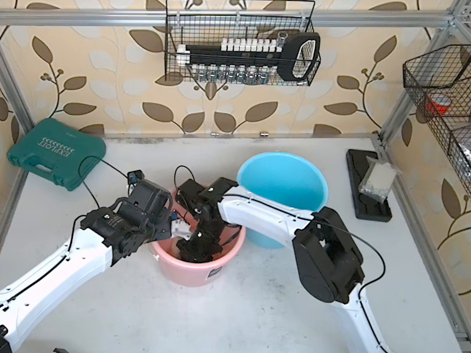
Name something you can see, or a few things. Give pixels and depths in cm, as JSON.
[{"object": "black socket set holder", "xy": [295, 56], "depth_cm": 85.3}, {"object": "black tray with plastic bag", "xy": [372, 179], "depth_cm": 104.0}, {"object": "green plastic tool case", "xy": [61, 150], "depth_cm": 112.3}]
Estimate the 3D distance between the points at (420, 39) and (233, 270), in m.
0.795
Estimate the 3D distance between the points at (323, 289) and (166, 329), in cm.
42.1
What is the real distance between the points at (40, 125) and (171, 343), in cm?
79.7
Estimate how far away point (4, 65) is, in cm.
104.2
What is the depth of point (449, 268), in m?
0.975
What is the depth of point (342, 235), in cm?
58.4
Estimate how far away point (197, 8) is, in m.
0.930
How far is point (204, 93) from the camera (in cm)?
113.7
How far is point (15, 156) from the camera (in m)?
1.109
